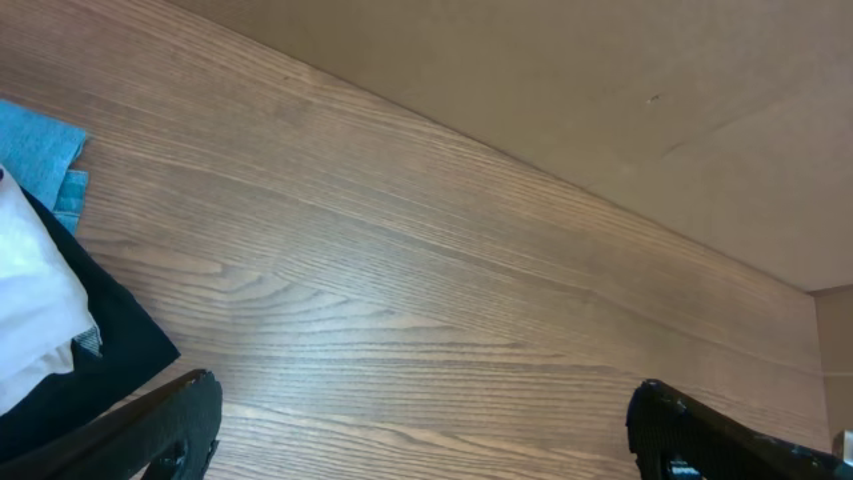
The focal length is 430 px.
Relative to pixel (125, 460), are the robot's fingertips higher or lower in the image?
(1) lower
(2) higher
2

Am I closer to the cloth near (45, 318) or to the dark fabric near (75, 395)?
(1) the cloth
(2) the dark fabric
1

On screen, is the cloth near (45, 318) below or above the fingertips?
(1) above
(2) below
1

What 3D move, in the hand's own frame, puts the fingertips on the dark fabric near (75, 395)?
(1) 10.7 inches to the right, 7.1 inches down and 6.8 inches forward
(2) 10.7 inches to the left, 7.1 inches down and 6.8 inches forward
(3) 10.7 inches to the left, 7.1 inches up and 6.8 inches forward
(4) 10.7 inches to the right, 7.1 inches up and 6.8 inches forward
2

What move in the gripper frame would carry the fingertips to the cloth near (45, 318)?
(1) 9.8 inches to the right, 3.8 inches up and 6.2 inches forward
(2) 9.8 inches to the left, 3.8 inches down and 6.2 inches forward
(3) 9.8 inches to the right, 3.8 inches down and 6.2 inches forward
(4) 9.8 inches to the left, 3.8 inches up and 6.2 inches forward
2

